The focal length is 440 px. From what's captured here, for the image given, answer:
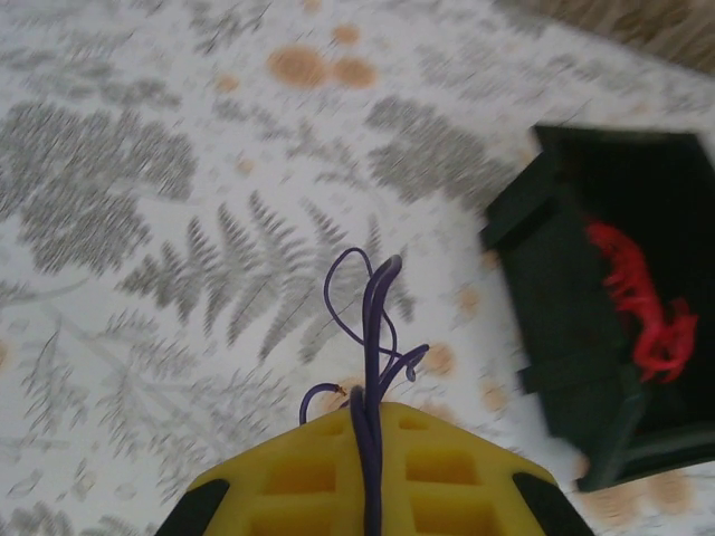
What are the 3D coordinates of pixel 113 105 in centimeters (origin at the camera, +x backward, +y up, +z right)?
(-25.9, 9.8, -14.9)

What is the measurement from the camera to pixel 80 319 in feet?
0.686

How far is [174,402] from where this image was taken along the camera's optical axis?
0.672 feet

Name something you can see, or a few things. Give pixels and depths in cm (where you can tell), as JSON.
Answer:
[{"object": "purple cable", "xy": [374, 324]}, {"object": "black bin", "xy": [553, 324], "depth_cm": 22.9}, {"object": "floral tablecloth", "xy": [168, 223], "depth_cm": 23.9}]

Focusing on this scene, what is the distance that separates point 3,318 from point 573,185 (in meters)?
0.279

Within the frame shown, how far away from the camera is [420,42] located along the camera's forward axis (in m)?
0.349

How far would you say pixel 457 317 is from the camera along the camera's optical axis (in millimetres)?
259

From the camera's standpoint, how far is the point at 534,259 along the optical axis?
0.792 feet

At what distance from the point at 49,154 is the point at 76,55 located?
0.075 meters

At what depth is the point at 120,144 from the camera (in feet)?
0.821

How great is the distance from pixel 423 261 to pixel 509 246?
5.2 cm

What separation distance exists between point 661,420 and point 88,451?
0.309 metres

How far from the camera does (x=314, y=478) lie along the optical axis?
0.241 ft

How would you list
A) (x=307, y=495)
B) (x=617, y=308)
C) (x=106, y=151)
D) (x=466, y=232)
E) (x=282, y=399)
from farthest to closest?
(x=466, y=232), (x=106, y=151), (x=282, y=399), (x=617, y=308), (x=307, y=495)

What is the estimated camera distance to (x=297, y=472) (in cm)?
7.4

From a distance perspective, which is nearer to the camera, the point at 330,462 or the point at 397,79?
the point at 330,462

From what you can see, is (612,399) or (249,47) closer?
(612,399)

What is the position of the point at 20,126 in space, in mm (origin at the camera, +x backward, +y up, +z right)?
(-240, 79, -190)
